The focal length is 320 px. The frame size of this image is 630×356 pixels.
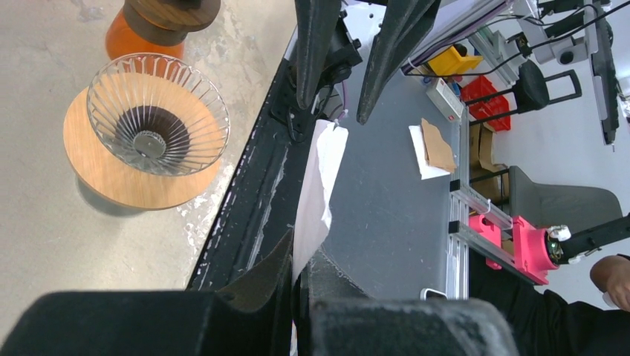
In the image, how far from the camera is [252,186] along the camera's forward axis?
1.539 feet

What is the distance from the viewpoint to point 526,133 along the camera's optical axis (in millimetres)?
2658

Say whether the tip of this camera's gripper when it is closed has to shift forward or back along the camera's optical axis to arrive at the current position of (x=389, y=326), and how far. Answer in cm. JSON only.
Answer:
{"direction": "back", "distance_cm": 11.6}

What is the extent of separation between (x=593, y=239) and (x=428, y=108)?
51.9 cm

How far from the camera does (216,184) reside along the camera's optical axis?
44.1 centimetres

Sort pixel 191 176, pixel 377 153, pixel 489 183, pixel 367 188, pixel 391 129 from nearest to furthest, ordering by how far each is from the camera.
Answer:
pixel 191 176
pixel 367 188
pixel 377 153
pixel 391 129
pixel 489 183

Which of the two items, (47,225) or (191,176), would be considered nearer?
(191,176)

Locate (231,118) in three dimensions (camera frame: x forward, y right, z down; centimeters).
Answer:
(48.3, -13.4, -9.5)

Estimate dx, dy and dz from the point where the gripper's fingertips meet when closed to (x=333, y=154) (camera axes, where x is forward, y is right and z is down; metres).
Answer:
(0.008, 0.015, -0.038)

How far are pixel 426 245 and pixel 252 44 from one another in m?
0.524

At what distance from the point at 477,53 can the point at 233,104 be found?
1.083m

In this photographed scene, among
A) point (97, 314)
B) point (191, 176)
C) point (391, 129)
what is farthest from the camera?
point (391, 129)

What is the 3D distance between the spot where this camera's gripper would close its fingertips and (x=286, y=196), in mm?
351

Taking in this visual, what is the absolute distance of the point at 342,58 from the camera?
0.458m

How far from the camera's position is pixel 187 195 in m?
0.271

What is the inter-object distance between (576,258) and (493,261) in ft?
0.678

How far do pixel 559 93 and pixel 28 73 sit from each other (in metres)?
2.716

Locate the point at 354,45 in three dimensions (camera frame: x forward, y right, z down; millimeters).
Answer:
(450, 48, -192)

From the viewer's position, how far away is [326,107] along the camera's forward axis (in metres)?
0.583

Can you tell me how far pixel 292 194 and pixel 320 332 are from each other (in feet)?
1.554

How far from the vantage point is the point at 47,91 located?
13.73 inches

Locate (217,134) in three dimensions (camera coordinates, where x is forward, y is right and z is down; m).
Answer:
(0.261, -0.084, -0.038)

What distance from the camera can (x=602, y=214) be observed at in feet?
6.243

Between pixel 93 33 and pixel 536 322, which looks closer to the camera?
pixel 93 33

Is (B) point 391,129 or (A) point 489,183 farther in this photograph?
(A) point 489,183

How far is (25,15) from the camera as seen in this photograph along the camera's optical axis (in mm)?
356

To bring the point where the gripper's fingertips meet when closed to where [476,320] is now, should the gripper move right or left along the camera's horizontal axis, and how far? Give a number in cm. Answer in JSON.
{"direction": "right", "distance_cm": 2.4}
